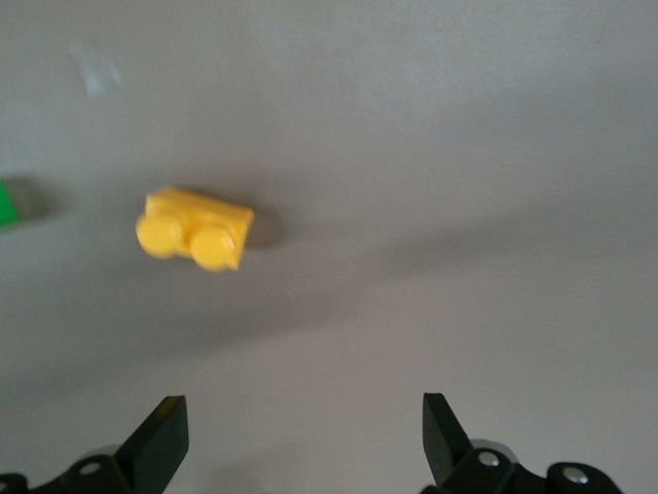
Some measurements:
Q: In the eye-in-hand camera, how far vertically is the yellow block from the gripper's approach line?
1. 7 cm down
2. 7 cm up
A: 2. 7 cm up
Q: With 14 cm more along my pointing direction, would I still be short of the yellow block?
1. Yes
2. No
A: 2. No
